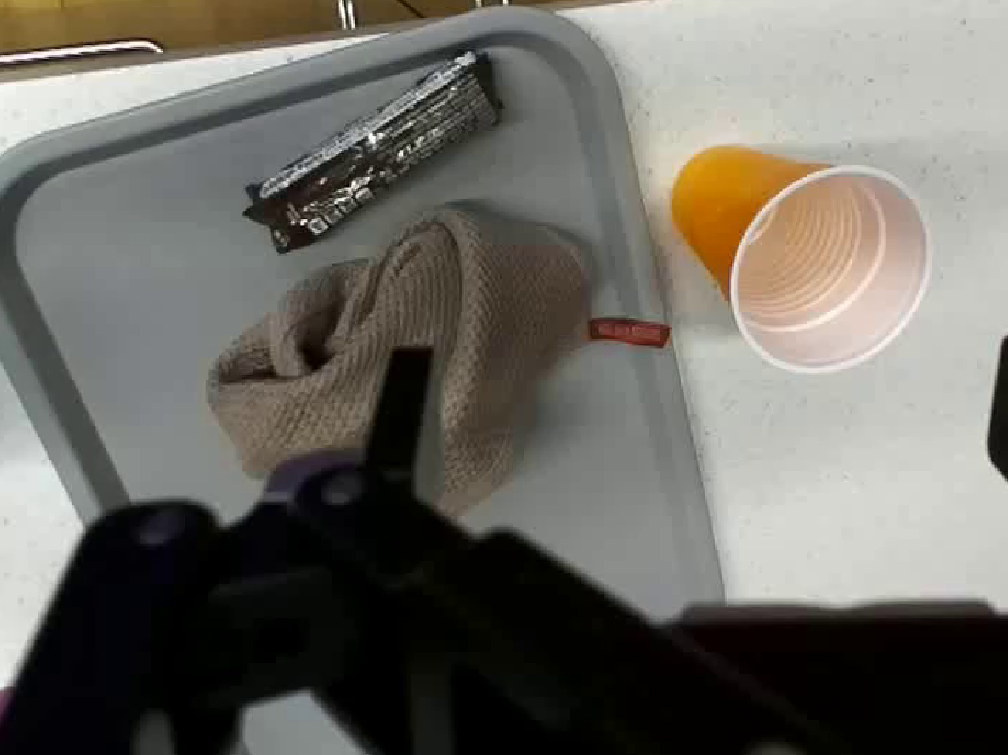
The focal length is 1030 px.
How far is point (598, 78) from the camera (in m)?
0.485
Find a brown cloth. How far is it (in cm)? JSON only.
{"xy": [472, 290], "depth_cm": 44.6}
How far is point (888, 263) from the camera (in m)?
0.463
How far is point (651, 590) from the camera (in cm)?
61.2
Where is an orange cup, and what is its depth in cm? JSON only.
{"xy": [805, 231], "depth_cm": 49.6}
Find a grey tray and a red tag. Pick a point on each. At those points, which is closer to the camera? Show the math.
Grey tray: at (120, 273), depth ≈ 47.6 cm
Red tag: at (610, 330), depth ≈ 53.6 cm
Compare the depths: 47.6 < 53.6
Closer: grey tray
